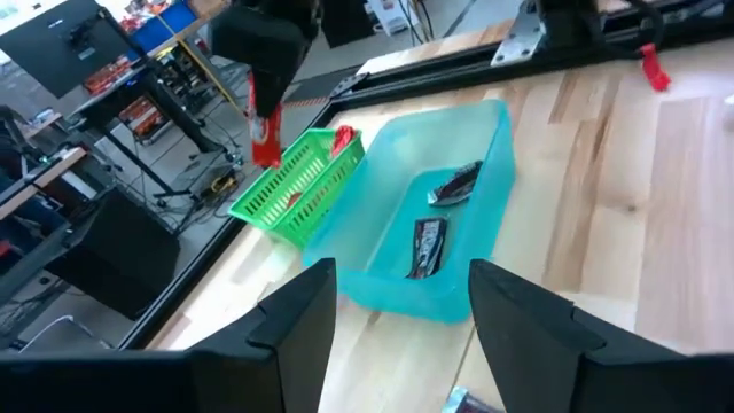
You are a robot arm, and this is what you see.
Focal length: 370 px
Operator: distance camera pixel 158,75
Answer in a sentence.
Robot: The scene depth at pixel 158,75 is 9.8 feet.
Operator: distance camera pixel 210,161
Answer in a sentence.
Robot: From the lens, pixel 210,161 is about 10.9 feet away.
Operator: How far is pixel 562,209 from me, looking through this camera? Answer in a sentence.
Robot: In this image, the depth of pixel 562,209 is roughly 0.9 feet.
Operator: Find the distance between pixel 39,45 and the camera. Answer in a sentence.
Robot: In this image, the depth of pixel 39,45 is roughly 7.8 feet.
